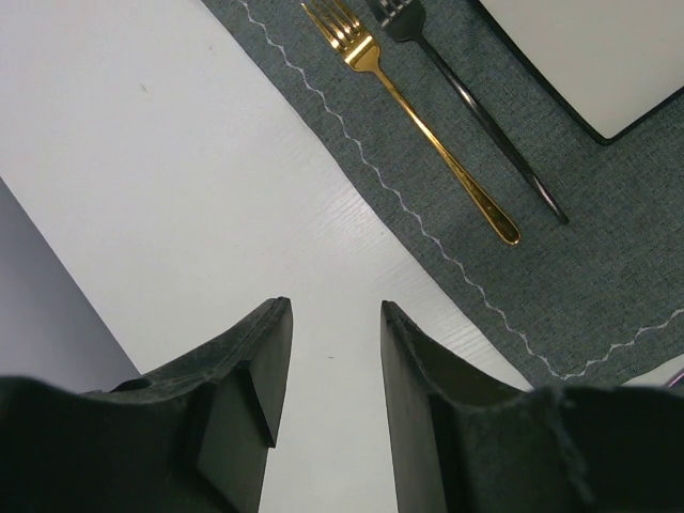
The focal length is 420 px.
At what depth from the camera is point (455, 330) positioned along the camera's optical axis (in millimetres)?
306

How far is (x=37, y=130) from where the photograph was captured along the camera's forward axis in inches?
15.42

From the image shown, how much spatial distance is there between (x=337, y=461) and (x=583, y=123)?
0.32 m

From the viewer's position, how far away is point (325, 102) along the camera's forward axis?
0.30m

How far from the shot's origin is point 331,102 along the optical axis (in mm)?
298

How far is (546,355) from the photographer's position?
28.8cm

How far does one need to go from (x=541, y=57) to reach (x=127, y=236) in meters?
0.36

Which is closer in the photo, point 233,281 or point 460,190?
point 460,190

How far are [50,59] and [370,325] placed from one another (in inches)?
14.44

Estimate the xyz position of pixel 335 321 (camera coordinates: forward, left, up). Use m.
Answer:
(0.336, 0.009, -0.048)

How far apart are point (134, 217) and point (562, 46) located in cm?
35.8

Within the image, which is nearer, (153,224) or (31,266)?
(153,224)

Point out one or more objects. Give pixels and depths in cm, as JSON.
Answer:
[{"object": "black fork", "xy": [493, 127], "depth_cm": 26.6}, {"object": "gold fork", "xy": [413, 113], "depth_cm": 28.1}]

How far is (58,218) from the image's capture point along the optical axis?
1.338ft

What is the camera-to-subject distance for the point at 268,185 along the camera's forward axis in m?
0.33

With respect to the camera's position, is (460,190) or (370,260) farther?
(370,260)

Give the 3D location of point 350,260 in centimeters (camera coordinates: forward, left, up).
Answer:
(32.1, -0.3, 0.0)

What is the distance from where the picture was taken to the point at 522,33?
246mm
